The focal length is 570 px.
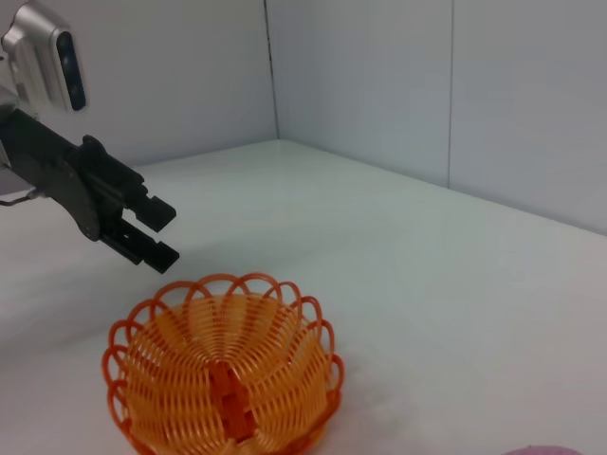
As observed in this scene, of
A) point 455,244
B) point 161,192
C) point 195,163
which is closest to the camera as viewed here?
point 455,244

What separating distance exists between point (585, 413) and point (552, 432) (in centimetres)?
2.6

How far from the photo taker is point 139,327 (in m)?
0.37

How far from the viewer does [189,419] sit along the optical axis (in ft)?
1.06

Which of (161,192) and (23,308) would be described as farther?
(161,192)

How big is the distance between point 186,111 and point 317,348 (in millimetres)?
640

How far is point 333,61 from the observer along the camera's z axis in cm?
79.2

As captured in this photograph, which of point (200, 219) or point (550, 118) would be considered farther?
point (200, 219)

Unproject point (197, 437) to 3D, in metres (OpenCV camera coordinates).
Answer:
(-0.060, 0.112, 0.309)

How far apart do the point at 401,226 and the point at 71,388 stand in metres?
0.34

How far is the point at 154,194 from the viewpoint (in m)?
0.73

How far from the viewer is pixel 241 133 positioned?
0.95m

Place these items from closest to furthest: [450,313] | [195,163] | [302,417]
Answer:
[302,417] < [450,313] < [195,163]

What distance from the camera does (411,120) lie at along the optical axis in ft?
2.27

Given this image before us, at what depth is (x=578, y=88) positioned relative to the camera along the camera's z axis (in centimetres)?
49.8

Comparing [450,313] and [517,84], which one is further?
[517,84]

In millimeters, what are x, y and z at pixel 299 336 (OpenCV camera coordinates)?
(-6, 66, 351)

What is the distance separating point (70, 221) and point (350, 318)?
0.39 metres

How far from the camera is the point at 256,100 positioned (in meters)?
0.95

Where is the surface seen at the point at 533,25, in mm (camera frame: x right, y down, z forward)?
(199, -181, 516)

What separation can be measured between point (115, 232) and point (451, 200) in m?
0.36

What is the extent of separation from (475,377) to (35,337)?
0.31 meters

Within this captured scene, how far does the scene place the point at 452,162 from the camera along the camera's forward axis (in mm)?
652
